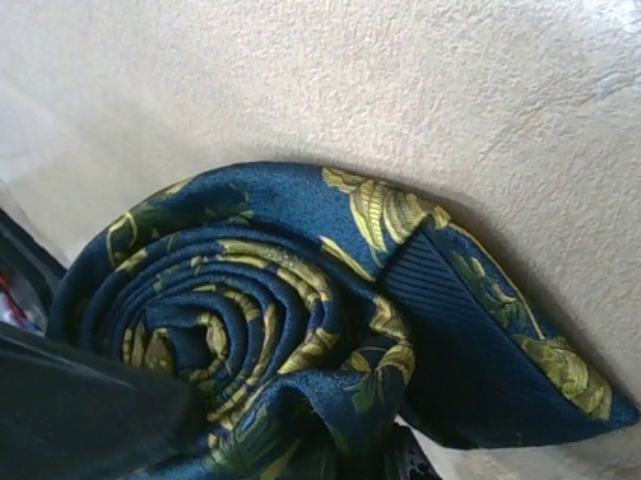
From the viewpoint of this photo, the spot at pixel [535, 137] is 96 mm away.
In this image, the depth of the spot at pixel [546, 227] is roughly 103 mm.
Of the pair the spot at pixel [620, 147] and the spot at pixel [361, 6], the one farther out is the spot at pixel [361, 6].
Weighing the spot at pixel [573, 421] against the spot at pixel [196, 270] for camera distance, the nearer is the spot at pixel [573, 421].
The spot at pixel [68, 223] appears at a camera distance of 321 mm.
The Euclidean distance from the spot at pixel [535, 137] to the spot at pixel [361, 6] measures 36 mm.
